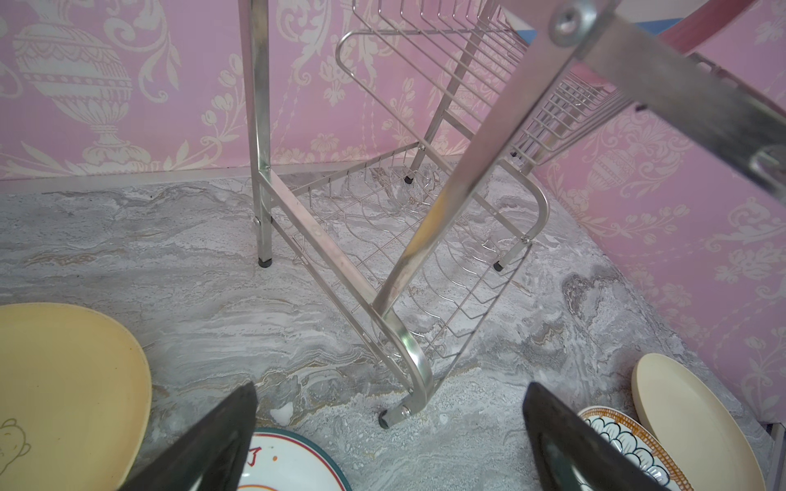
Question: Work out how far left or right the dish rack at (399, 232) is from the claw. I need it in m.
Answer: 0.022 right

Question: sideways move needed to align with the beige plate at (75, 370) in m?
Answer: 0.269 left

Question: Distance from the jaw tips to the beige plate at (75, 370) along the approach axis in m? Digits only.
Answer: 0.107

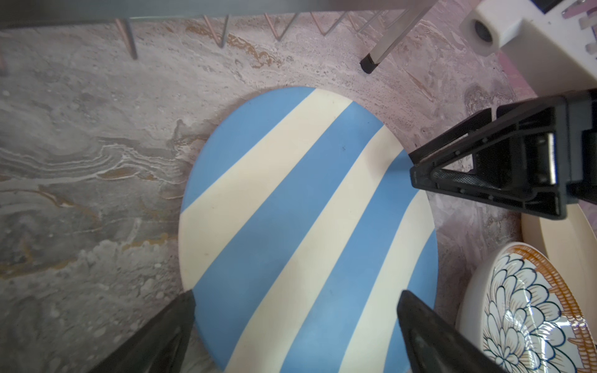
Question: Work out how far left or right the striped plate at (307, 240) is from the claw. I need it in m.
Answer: 0.009 right

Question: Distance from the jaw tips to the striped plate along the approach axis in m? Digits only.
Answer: 0.048

